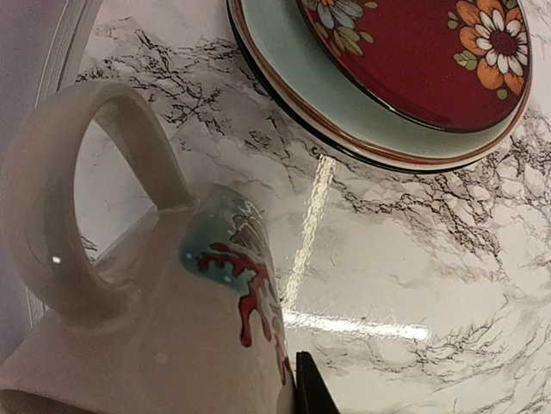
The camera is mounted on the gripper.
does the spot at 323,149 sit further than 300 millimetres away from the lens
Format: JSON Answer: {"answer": false}
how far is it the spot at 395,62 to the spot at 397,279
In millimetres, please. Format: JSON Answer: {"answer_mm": 147}
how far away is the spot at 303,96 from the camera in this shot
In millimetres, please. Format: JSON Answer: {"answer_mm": 125}
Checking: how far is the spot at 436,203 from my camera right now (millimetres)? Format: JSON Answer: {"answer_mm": 190}
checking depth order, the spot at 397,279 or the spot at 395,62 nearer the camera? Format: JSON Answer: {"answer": "spot at 395,62"}
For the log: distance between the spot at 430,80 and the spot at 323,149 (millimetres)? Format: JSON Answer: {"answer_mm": 78}
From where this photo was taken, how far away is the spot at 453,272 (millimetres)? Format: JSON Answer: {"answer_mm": 202}
